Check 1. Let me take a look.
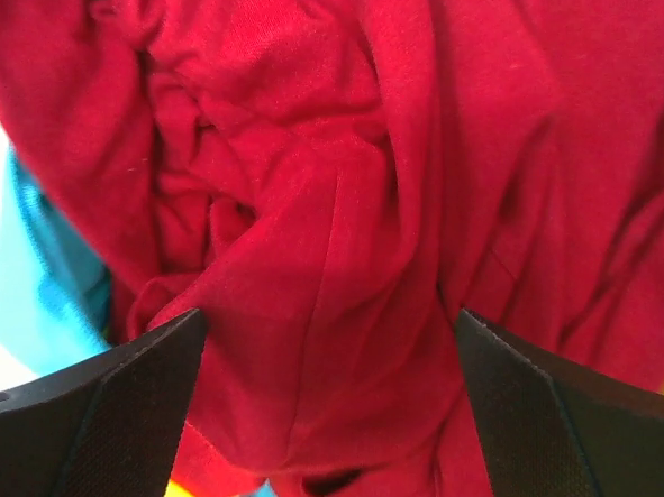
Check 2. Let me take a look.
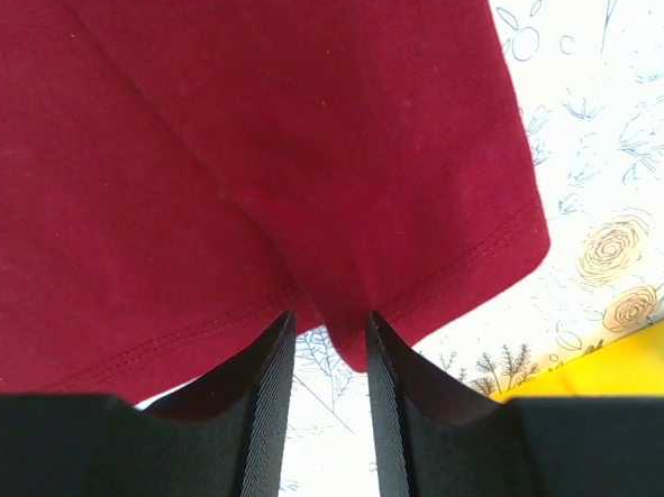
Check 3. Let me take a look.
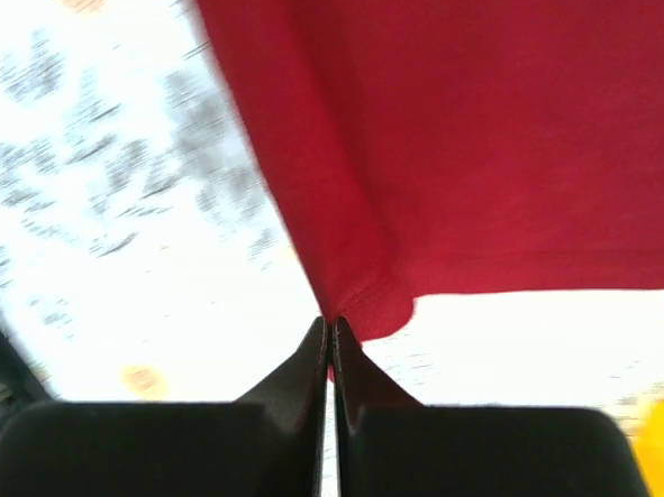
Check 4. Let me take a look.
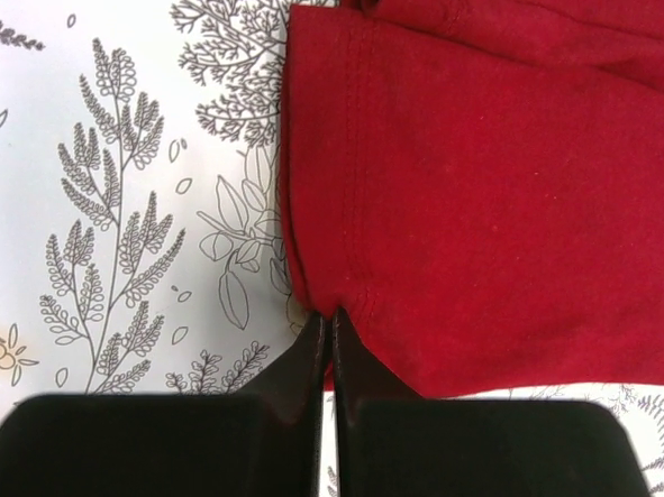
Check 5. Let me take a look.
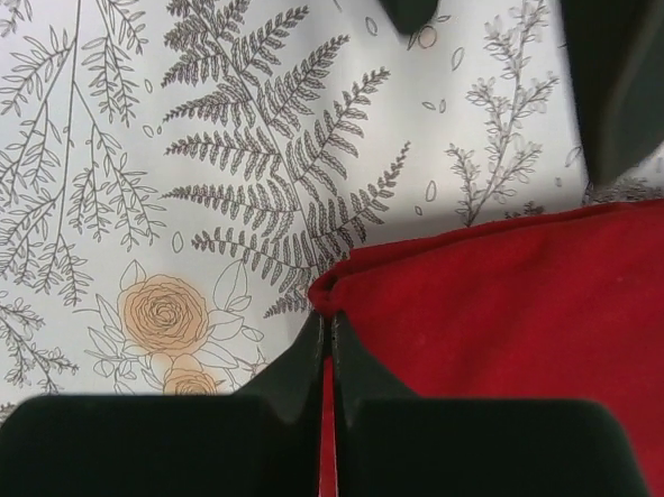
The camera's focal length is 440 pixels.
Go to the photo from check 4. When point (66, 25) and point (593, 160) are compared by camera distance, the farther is point (593, 160).
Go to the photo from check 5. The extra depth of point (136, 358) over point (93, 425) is 0.171 m.
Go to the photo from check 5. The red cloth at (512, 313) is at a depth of 0.178 m.
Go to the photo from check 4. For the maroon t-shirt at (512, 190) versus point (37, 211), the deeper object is the maroon t-shirt at (512, 190).
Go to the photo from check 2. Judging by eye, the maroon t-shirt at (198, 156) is 0.128 m from the camera.
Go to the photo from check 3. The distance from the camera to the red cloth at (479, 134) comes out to 0.182 m.
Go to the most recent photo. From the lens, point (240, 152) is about 0.178 m away.
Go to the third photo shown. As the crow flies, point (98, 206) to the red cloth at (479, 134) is 0.173 m.
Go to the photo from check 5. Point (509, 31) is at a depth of 0.167 m.
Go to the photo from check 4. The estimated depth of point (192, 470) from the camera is 0.030 m.
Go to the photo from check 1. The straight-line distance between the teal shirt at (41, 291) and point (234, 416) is 0.072 m.
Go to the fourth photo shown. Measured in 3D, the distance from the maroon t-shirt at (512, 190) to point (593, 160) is 0.034 m.
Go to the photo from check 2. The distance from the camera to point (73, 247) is 0.136 m.
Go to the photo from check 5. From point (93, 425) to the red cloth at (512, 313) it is 0.172 m.
